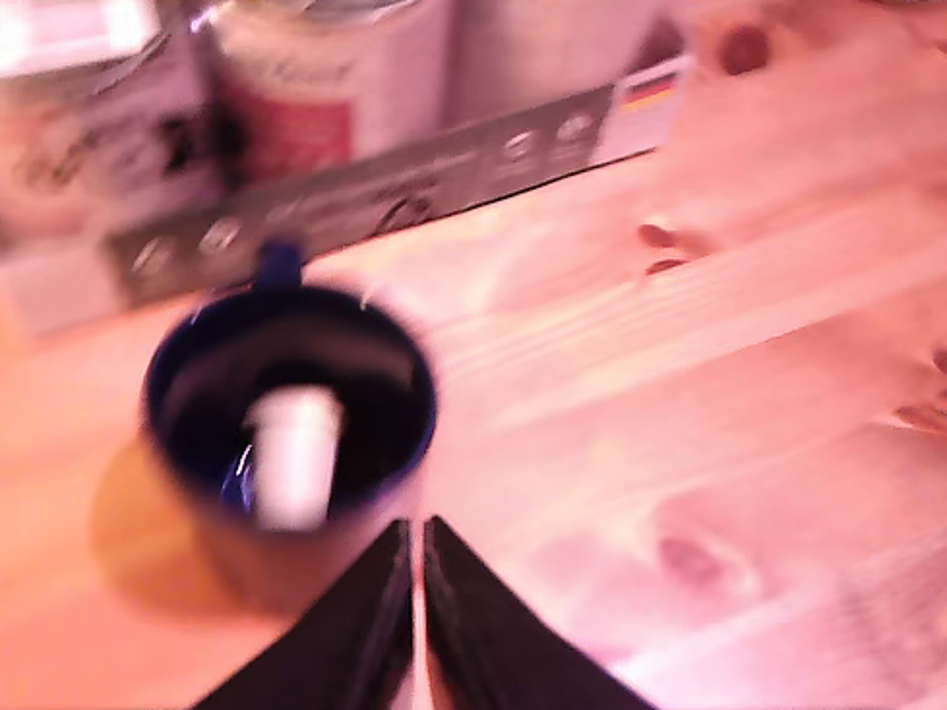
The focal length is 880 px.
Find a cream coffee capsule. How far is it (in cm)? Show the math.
Location: (291, 457)
Edges: (252, 458), (336, 458)
Apparent size = 336 - 252 = 84 px
True size ≈ 3.0 cm
Depth = focal length · true size / apparent size = 880 · 3.0 / 84 = 31.4 cm
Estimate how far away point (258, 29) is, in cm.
29.1
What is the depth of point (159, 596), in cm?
30.4
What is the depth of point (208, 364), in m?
0.271
